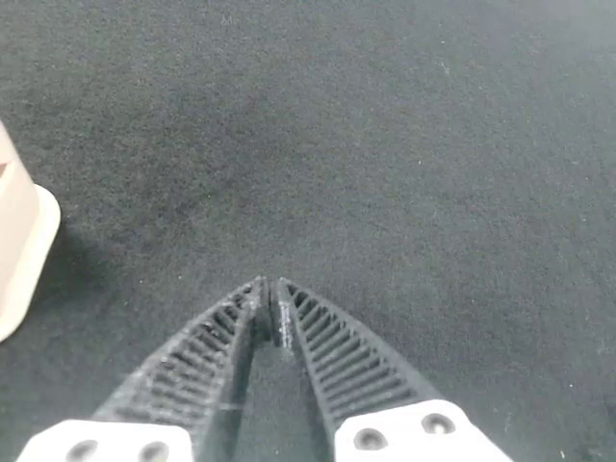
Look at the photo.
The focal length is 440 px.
1. Which is nearer to the camera, would you say: the surface at (480, 31) or the surface at (154, 223)?
The surface at (154, 223).
2. Is the camera more than 20 in away from the surface at (581, 360)? Return a boolean.
False
3. Could you figure out which of the surface at (502, 46) and the surface at (235, 195) is farther away?
The surface at (502, 46).
4. What distance is the surface at (578, 342) from the camera at?
8.4 in.
5. Judge whether the surface at (439, 193) lies more than 7 in away from the camera. Return a boolean.
True
